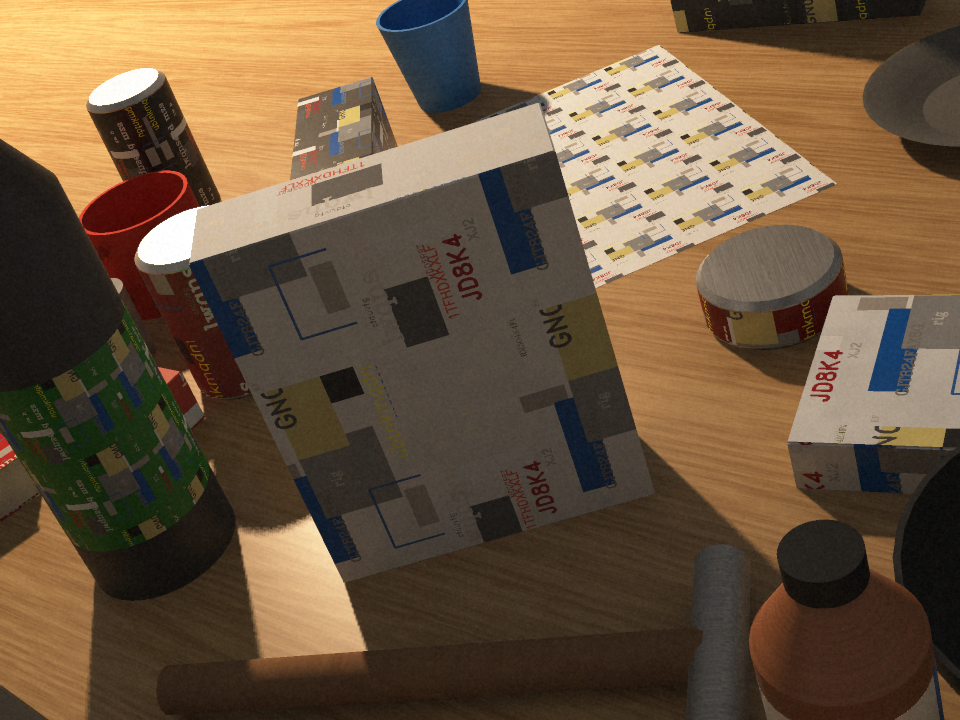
1. Which is further off, the box seen at (426, 343) or the cup seen at (433, 51)?
cup
2. Estimate depth: the can seen at (149, 130). Give it in centimetres. Number only.
109.6
3. how far away is the bottle seen at (841, 636) from the camera in this shot
Give it in centimetres. Number only.
48.6
4. How far is the spot at (693, 85) from where the picture was taken? Give it in centimetres. Number only.
110.0
5. Depth of the spot at (171, 177) from the viewer? Give it in centimetres. Number only.
106.6
